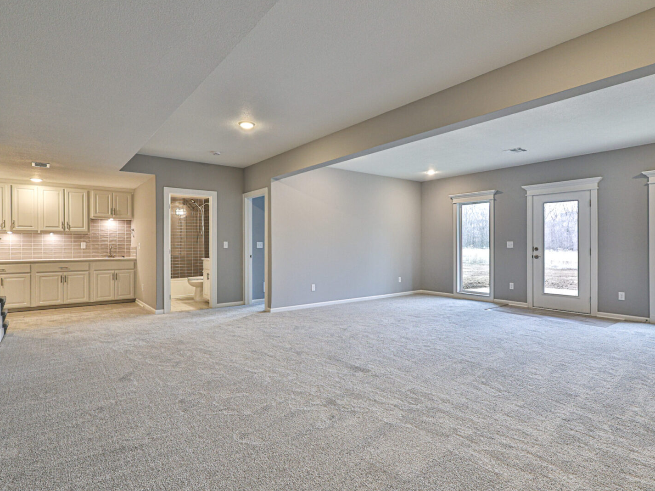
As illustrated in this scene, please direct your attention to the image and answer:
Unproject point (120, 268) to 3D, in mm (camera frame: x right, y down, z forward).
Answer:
(-3878, 425, 7413)

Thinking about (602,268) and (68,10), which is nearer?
(68,10)

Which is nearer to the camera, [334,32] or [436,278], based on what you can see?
[334,32]

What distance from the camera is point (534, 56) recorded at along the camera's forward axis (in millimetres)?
2694

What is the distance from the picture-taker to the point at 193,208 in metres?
9.19

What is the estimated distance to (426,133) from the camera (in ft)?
11.6

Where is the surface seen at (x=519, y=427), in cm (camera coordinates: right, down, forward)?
(116, 109, 228)

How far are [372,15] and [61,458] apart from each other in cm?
299

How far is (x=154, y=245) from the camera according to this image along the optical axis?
6.32 m

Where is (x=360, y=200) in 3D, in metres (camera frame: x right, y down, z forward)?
(0.66, -0.89, 7.54)

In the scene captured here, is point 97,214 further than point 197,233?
No

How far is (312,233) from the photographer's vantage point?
6817 mm

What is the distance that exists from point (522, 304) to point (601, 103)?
3.95 metres

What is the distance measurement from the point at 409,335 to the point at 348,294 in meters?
2.75

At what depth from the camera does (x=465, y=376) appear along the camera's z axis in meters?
3.16

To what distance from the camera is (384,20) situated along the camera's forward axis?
2.35 meters

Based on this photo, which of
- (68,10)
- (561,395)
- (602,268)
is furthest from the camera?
(602,268)

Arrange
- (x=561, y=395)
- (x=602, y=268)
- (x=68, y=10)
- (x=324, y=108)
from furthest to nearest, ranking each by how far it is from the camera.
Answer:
(x=602, y=268), (x=324, y=108), (x=561, y=395), (x=68, y=10)

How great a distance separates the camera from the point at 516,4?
217 cm

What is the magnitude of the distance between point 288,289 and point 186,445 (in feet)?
14.2

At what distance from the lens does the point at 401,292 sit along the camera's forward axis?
8160mm

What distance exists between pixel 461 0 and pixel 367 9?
0.53m

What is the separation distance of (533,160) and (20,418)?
712cm
